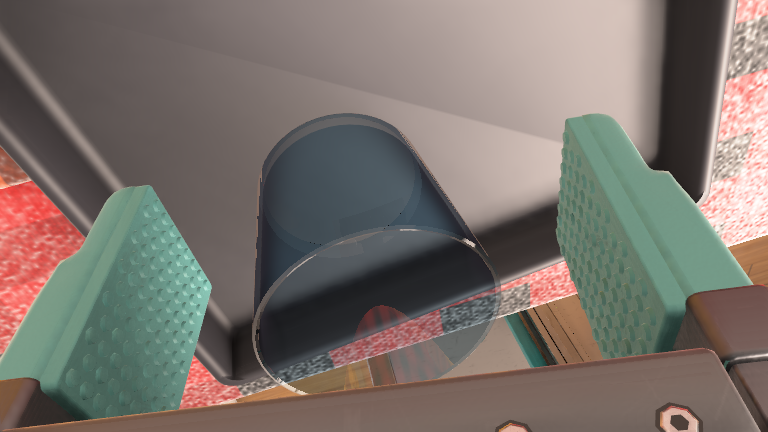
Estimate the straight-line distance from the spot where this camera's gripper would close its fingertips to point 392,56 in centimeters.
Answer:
11.4

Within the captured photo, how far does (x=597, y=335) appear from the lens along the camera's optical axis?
0.11 metres

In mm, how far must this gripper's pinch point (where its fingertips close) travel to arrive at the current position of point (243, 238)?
148

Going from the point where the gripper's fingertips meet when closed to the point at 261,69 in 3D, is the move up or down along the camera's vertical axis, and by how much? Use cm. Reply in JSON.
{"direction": "up", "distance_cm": 5.9}

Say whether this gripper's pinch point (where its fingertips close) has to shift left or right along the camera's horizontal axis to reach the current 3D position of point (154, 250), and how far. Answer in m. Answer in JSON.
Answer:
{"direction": "left", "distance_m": 0.048}

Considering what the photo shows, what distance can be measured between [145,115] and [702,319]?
208 millimetres

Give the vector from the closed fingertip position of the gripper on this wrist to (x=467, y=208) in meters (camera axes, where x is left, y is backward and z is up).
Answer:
(-0.050, -0.153, 0.003)

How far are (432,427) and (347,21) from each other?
0.597ft

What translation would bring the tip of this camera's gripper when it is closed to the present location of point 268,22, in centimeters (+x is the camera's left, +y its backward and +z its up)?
(4.0, -7.3, 7.4)

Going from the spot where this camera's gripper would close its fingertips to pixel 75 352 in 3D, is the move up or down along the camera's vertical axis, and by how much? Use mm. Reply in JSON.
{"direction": "down", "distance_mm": 24}

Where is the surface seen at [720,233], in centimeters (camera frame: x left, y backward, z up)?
(-27.4, -42.9, -1.4)

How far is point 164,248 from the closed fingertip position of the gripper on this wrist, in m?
0.05

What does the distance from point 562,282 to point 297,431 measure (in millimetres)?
389

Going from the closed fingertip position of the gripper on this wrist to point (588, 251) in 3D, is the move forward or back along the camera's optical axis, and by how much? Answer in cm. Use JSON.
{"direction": "back", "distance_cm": 2.2}

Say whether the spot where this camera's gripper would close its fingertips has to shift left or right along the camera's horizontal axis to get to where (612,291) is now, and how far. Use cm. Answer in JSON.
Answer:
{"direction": "right", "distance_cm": 4.7}

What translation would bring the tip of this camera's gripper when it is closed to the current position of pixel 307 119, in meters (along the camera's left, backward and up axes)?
(0.029, -0.101, 0.042)

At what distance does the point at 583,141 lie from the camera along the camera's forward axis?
10.7cm

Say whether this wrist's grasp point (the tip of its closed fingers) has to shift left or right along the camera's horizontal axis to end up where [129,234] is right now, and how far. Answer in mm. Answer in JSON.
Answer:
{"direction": "left", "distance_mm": 49}

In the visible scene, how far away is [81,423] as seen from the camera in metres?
0.07

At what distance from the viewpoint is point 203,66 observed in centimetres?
20.9
